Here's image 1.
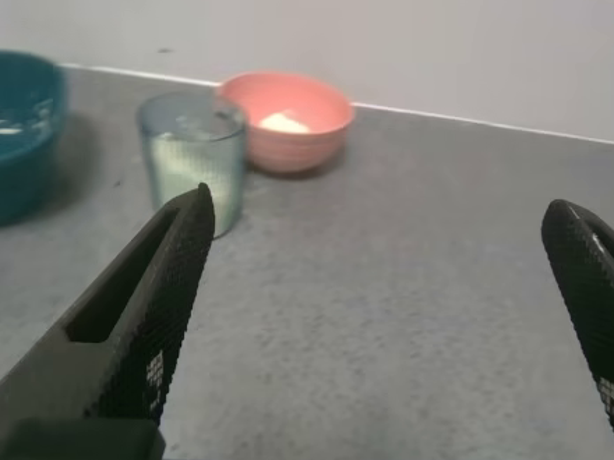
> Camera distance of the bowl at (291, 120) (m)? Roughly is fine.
0.56 m or so.
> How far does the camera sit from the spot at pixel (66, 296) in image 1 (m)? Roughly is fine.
About 0.35 m.
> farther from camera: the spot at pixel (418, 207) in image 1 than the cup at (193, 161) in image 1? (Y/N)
Y
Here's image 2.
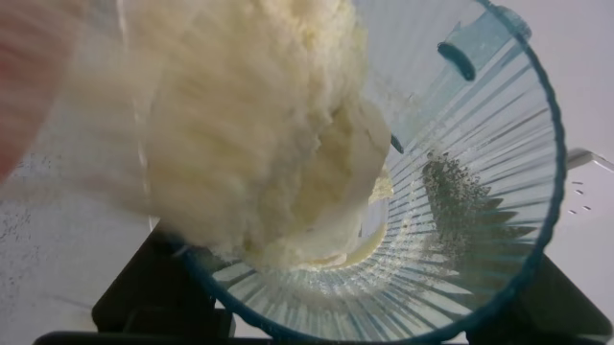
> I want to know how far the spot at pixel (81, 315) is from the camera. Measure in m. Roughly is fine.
0.49 m.
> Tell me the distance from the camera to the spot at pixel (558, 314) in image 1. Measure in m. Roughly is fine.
The spot at pixel (558, 314) in image 1 sits about 0.40 m away.
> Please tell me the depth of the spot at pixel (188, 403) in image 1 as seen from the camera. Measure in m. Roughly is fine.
About 0.30 m from the camera.
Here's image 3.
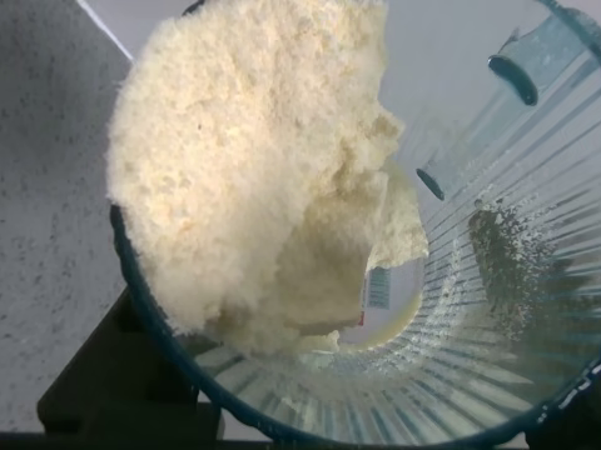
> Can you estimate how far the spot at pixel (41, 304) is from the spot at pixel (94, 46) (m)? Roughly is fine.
Roughly 0.17 m in a straight line.
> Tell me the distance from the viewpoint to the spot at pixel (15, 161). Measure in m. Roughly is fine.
About 0.22 m from the camera.
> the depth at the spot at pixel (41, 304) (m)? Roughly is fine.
The camera is 0.23 m from the spot at pixel (41, 304).
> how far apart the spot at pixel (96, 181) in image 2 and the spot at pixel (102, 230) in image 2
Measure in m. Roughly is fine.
About 0.12 m, straight-line.
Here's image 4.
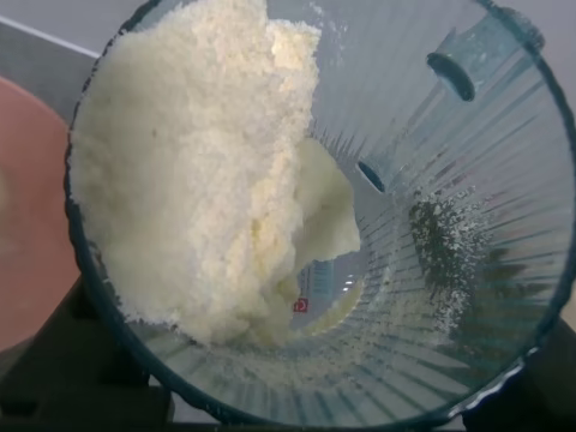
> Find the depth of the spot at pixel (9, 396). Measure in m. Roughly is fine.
Depth: 0.06 m.
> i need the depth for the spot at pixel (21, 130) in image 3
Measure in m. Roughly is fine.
It's roughly 0.22 m from the lens.
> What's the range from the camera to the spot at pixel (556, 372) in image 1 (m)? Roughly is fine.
The depth is 0.35 m.
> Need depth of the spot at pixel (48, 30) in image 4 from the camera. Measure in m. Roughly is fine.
Somewhere near 0.30 m.
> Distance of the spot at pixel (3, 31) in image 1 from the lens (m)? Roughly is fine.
0.61 m from the camera.
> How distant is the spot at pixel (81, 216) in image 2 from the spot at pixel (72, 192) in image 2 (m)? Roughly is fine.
~0.06 m
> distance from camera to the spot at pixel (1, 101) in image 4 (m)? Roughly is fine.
Looks like 0.20 m.
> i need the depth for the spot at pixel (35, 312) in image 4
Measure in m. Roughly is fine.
0.18 m, roughly.
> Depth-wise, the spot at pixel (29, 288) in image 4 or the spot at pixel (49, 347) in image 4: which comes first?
It's the spot at pixel (49, 347) in image 4.
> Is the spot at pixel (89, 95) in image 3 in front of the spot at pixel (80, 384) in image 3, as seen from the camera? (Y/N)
N
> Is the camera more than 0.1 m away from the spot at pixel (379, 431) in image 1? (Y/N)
Y
